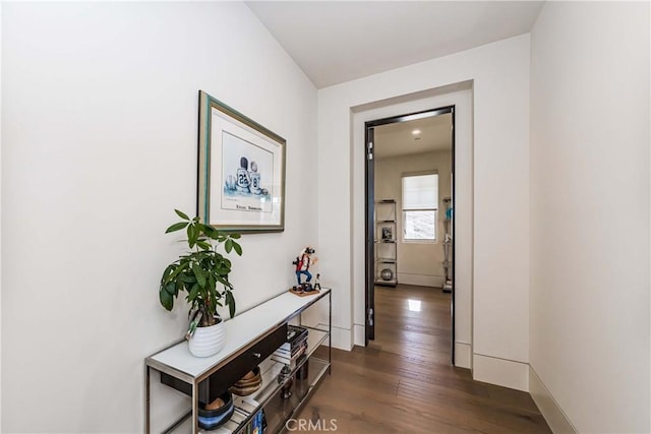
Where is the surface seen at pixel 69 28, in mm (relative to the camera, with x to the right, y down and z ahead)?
(-843, -620, 800)

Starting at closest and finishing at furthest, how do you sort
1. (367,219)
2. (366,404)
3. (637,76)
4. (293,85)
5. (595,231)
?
(637,76) < (595,231) < (366,404) < (293,85) < (367,219)

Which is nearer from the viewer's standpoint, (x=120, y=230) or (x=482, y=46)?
(x=120, y=230)

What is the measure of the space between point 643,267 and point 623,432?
0.64 m

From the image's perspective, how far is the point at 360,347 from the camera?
96.2 inches

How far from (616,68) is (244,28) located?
190cm

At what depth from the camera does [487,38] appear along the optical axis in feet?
6.02

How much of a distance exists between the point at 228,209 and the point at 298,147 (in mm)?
1012

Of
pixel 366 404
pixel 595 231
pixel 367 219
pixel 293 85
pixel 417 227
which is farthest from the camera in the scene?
pixel 417 227

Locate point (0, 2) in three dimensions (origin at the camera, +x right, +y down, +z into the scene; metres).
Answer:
(-0.90, -0.59, 0.67)

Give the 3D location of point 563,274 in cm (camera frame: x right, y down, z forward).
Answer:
(131, 32, 134)

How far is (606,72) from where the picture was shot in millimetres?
1024

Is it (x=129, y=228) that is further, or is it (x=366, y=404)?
(x=366, y=404)

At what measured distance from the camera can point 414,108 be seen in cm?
233

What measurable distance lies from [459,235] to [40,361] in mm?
2494

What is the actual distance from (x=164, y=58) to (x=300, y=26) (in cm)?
107

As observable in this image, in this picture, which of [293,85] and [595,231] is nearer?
[595,231]

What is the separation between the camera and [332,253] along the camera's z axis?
2.47 m

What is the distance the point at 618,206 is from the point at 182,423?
83.1 inches

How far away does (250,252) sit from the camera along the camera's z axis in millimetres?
1617

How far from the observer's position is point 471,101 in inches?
82.4

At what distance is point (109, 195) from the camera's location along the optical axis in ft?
2.94

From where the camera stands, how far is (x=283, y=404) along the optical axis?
160cm
